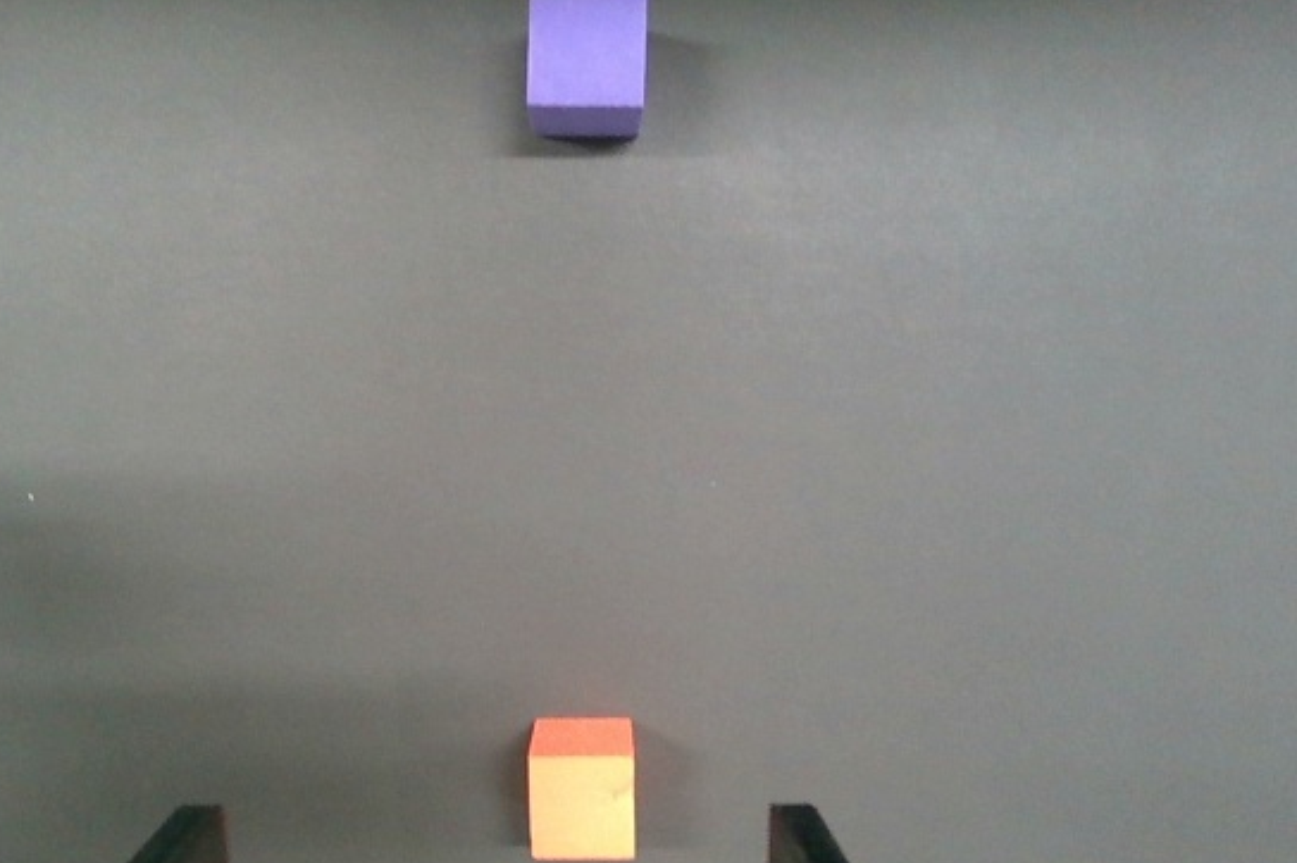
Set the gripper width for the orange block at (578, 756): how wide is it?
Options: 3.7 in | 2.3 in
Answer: 2.3 in
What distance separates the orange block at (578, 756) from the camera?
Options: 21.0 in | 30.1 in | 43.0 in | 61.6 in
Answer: 21.0 in
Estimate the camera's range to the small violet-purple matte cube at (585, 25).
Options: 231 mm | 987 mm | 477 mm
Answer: 477 mm
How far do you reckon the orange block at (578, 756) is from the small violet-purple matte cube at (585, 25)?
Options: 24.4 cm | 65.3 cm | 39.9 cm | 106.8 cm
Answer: 39.9 cm
